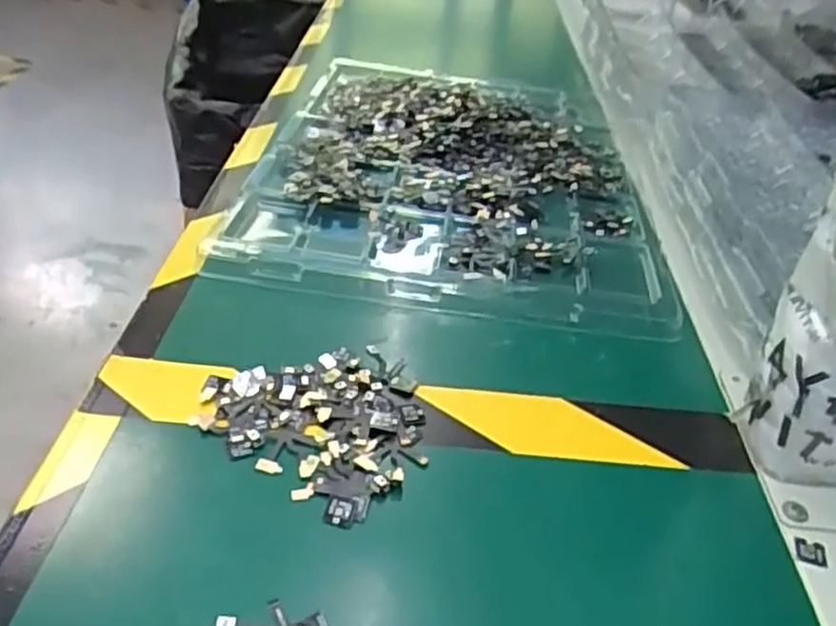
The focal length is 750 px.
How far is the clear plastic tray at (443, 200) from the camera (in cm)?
54.9
